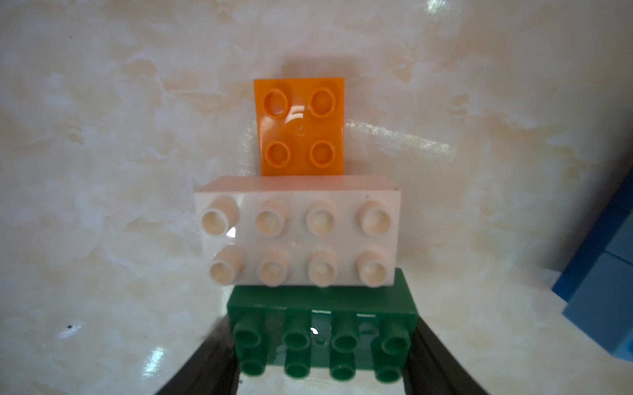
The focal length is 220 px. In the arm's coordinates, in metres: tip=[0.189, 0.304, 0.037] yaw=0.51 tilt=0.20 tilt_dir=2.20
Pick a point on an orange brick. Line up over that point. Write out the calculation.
Orange brick: at (299, 126)
Going straight down, the gripper lands at: (318, 318)
Gap right in the picture ~ -0.007 m
Gap up in the picture ~ 0.074 m
Picture right, in the arm's axes = (cos(yaw), sin(yaw)) = (cos(0.51), sin(0.51)) = (0.873, 0.488)
Picture up, in the arm's axes = (-sin(yaw), cos(yaw)) = (-0.488, 0.873)
Move = gap right * picture right + gap up * picture up = -0.007 * (0.873, 0.488) + 0.074 * (-0.488, 0.873) = (-0.042, 0.061) m
New position = tip + move = (0.189, 0.304) + (-0.042, 0.061) = (0.147, 0.365) m
Length of the move = sqrt((-0.042)**2 + 0.061**2) = 0.074 m
Already lined up (within 0.02 m)? 0.074 >= 0.02, so no
